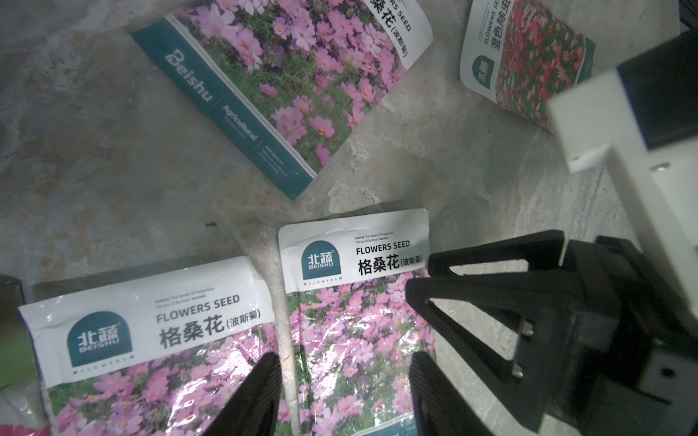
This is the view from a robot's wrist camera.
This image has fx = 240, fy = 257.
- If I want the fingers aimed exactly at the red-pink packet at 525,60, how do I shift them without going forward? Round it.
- 17 centimetres right / 11 centimetres up
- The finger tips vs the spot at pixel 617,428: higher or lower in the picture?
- higher
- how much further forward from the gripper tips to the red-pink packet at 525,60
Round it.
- 21 centimetres
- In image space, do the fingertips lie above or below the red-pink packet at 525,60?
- below
